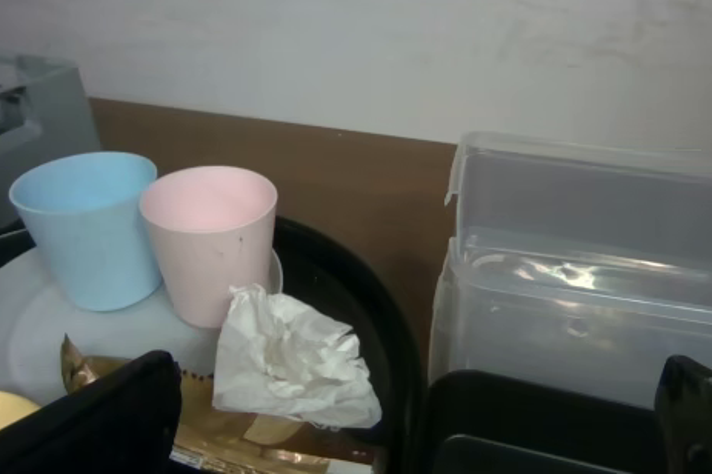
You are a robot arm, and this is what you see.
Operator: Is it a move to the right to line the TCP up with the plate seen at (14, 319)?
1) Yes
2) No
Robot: 2
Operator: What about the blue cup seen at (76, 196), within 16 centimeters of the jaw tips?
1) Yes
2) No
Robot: 2
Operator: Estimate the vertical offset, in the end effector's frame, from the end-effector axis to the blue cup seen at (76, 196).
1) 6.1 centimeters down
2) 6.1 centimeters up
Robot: 1
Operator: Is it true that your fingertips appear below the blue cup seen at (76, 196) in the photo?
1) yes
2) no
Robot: 1
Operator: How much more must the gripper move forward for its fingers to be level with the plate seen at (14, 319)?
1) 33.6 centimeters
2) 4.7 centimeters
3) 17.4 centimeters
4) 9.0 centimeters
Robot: 3
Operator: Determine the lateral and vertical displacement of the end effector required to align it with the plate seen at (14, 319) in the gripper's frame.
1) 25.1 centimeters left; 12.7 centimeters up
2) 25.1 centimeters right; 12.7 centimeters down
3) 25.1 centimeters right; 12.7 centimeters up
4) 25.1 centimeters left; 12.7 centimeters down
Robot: 4
